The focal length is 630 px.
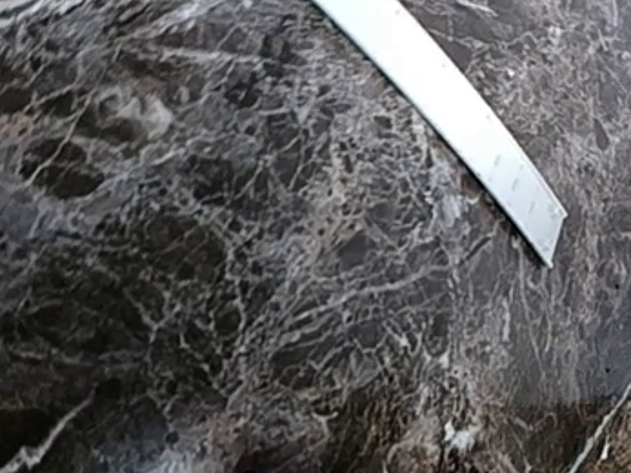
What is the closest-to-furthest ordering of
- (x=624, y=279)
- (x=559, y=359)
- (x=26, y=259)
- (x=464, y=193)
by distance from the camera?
(x=26, y=259), (x=464, y=193), (x=559, y=359), (x=624, y=279)

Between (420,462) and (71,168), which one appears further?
(420,462)

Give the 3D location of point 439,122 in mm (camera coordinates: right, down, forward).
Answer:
(44, -39, 215)

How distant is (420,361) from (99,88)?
12.9cm

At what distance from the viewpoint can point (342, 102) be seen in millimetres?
192

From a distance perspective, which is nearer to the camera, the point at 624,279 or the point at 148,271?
the point at 148,271

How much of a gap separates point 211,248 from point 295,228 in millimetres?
27

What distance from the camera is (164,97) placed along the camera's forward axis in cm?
15.5

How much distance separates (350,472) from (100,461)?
0.252ft

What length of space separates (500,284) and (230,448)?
123 millimetres

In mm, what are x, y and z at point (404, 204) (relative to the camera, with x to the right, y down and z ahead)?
(29, -10, 202)

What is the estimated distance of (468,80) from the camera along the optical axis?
0.763ft

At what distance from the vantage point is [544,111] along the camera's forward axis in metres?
0.264

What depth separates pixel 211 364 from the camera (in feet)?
0.509

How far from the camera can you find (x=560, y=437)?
248 millimetres

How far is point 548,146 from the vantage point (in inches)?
10.29

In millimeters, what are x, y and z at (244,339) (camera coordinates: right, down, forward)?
(-18, 27, 161)

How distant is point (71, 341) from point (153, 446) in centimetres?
3.3

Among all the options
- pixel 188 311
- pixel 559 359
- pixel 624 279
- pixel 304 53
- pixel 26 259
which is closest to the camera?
pixel 26 259

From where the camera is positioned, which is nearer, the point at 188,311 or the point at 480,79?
the point at 188,311

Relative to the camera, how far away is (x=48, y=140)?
0.446 ft

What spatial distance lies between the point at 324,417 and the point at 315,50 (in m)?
0.110

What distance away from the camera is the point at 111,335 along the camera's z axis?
0.140 m
